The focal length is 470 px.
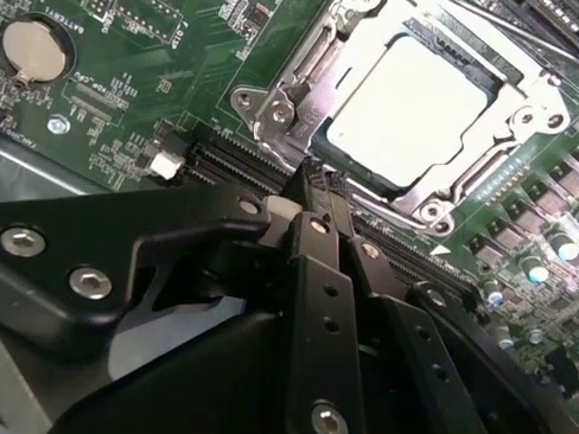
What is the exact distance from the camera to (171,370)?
0.221ft

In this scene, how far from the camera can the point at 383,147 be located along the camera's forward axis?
16.5cm

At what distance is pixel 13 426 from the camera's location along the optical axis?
66mm

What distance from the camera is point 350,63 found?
0.491 ft

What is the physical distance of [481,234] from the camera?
19.4 centimetres

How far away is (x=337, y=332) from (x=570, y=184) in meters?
0.134

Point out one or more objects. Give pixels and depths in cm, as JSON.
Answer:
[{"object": "coin battery", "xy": [29, 48], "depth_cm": 15.0}]

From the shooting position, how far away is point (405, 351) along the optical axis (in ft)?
0.282

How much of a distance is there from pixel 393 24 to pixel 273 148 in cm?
5.7

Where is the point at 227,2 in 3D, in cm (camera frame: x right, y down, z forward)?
(-1.9, -6.7, 14.7)

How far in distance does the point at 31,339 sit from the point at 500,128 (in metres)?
0.157

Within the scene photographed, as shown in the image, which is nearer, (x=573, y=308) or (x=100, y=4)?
(x=100, y=4)

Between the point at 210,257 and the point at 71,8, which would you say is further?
the point at 71,8

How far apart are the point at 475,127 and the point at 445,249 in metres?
0.058

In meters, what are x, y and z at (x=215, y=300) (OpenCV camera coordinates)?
(-0.017, 0.019, 0.108)

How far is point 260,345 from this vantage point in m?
0.080

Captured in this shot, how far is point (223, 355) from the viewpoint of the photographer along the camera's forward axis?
7.4cm

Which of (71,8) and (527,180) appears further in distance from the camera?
(527,180)
